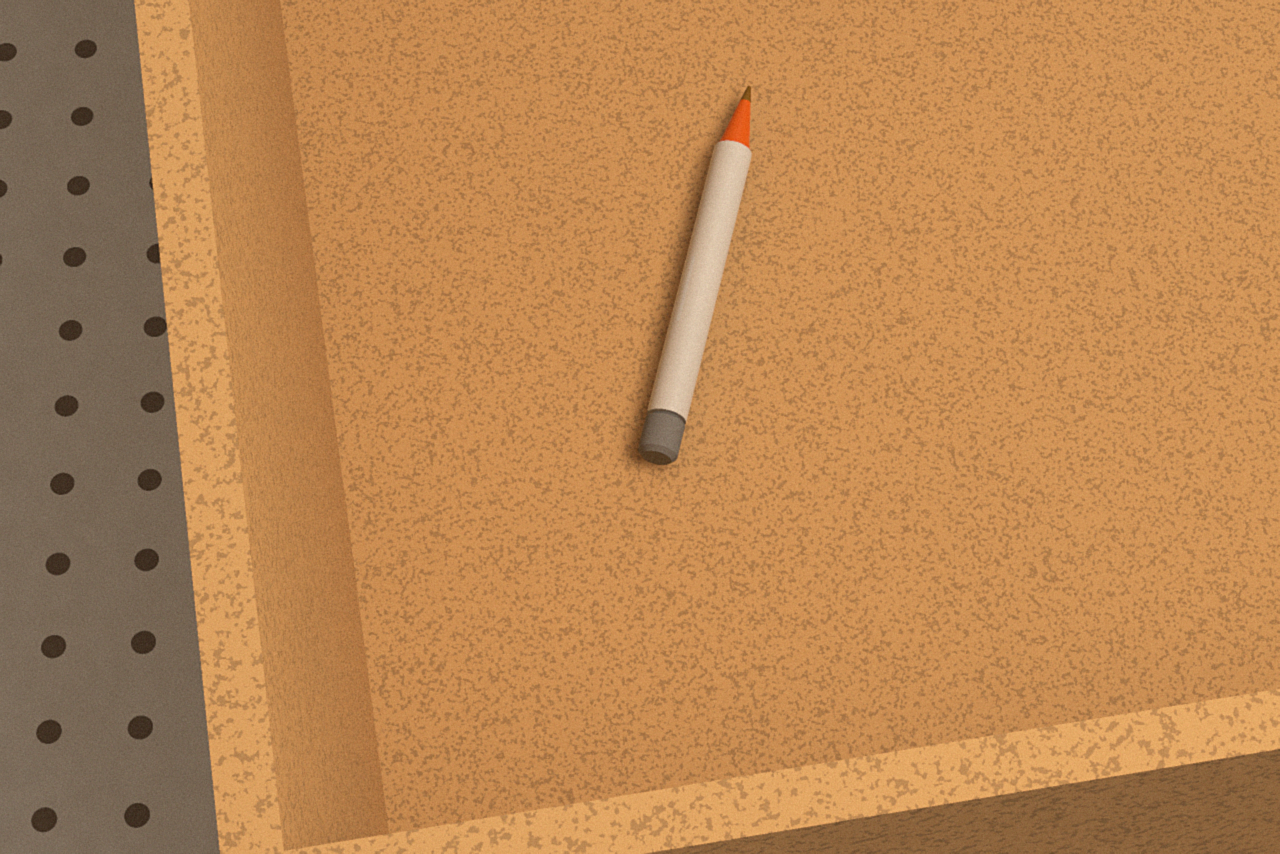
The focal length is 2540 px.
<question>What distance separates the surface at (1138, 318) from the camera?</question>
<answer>52.0cm</answer>
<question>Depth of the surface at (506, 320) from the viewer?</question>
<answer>51.9cm</answer>
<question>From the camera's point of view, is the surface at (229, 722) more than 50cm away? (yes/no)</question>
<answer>no</answer>
